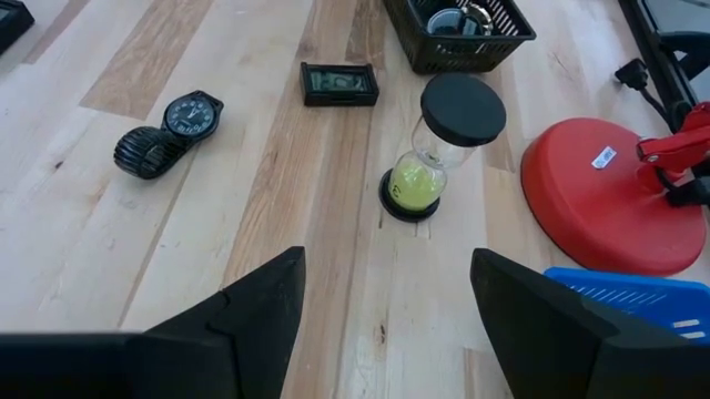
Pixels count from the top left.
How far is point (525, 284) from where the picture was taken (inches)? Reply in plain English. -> The camera is separated from point (525, 284) by 3.2 in.
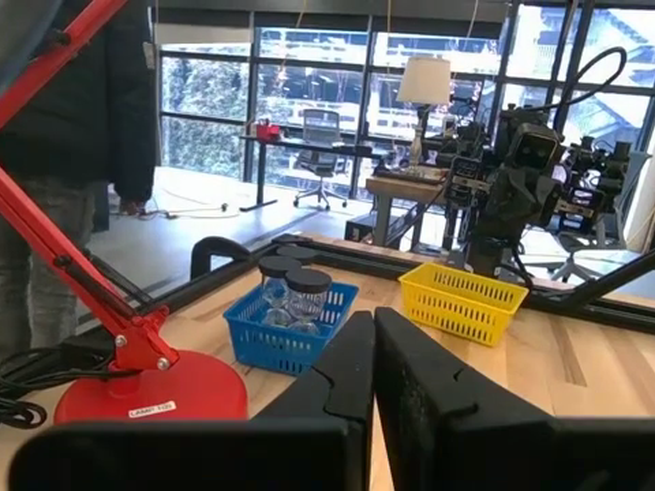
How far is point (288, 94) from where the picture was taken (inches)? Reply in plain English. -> The camera is separated from point (288, 94) by 181.8 in.
